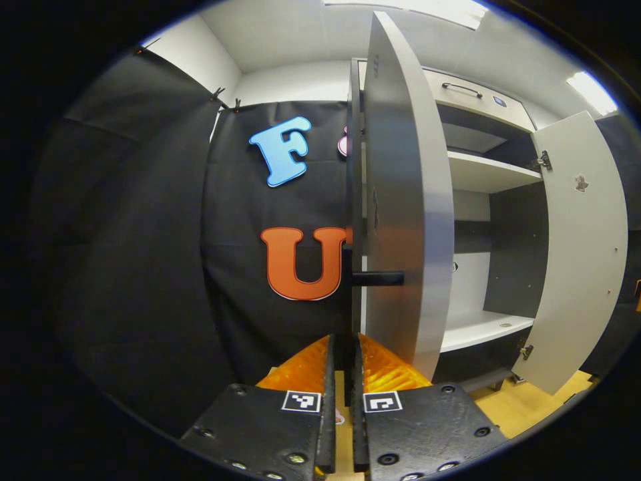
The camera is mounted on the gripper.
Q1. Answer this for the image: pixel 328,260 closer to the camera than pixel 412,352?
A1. no

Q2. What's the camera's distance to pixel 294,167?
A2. 748 millimetres

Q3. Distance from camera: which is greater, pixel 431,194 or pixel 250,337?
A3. pixel 250,337

